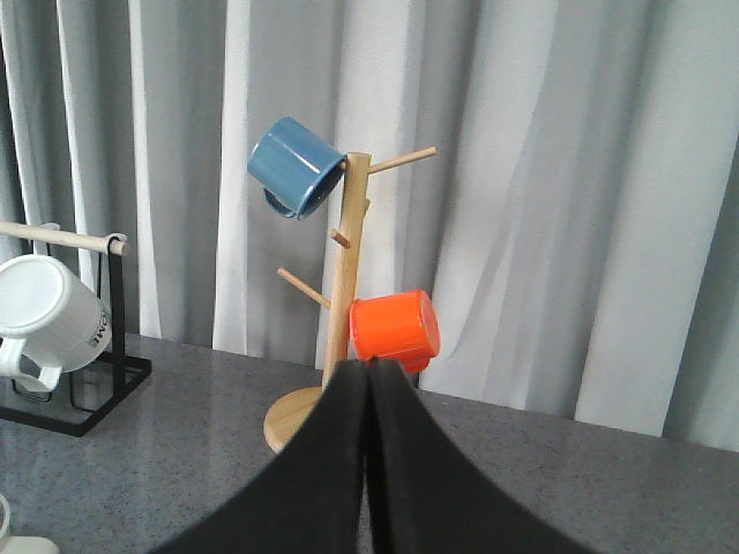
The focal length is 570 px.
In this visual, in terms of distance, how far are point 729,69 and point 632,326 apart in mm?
266

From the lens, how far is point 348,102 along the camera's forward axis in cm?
62.3

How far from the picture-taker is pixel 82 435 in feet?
1.80

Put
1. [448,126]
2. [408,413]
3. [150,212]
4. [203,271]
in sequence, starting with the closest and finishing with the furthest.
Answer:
[408,413] → [448,126] → [150,212] → [203,271]

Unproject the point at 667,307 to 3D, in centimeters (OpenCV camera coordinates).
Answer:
(31.5, 4.6, 59.8)

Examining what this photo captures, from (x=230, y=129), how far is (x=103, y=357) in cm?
29.9

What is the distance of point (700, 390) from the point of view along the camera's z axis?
0.64 metres

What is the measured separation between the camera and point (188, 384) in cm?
65.3

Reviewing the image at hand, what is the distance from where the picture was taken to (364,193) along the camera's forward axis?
52.5 cm

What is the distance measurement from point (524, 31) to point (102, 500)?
0.56 metres

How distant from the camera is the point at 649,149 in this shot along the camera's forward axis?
0.57 metres

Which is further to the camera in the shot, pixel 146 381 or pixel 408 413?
pixel 146 381

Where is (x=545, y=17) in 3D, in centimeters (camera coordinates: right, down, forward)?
(16.8, -22.9, 53.5)

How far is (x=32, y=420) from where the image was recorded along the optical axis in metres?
0.55

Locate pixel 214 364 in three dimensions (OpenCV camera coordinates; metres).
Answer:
(-0.186, 0.123, 0.700)

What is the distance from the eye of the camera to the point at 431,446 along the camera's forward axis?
0.264 ft

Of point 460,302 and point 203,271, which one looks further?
point 203,271

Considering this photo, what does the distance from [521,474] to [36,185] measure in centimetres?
64.5

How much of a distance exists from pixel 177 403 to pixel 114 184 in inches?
11.28

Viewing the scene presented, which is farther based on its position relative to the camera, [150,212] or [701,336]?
[150,212]

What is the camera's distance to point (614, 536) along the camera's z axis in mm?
503

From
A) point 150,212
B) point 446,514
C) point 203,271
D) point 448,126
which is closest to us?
point 446,514

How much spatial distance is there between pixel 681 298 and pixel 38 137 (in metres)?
0.74
